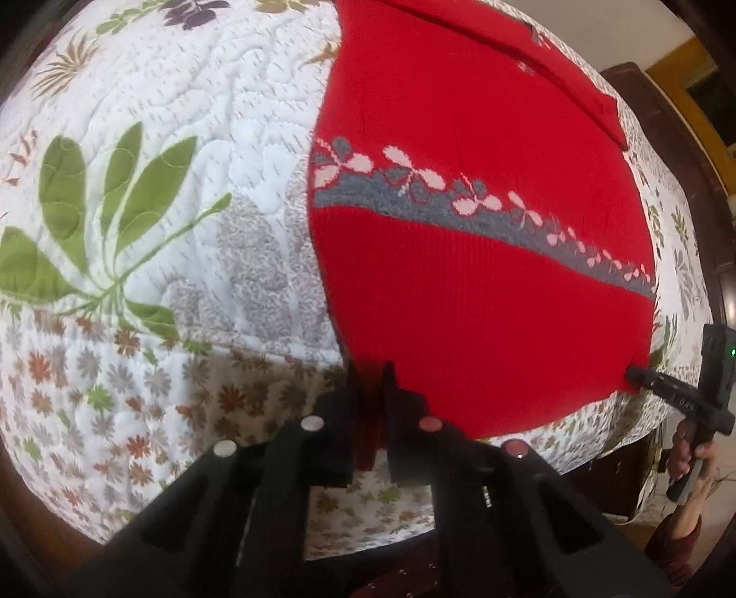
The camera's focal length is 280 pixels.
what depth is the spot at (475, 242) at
13.2 centimeters
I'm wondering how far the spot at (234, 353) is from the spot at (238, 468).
5.8 centimeters
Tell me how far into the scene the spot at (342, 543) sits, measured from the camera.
12.2 centimeters
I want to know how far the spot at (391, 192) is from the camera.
12.2 centimeters
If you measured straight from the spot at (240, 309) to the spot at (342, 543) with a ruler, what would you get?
14.5 centimeters
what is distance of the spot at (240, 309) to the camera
10.8 centimeters
